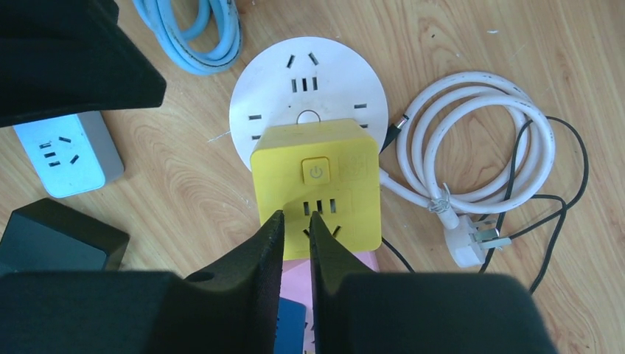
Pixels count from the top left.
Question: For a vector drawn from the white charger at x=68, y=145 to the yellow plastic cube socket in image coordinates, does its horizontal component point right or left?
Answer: Right.

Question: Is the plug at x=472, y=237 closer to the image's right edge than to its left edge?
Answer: Yes.

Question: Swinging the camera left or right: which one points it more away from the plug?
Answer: Left.

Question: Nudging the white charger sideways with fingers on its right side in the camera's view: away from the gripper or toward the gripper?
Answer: Away from the gripper.

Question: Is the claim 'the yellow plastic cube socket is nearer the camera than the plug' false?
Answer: No.

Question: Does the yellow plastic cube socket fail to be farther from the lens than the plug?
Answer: Yes.

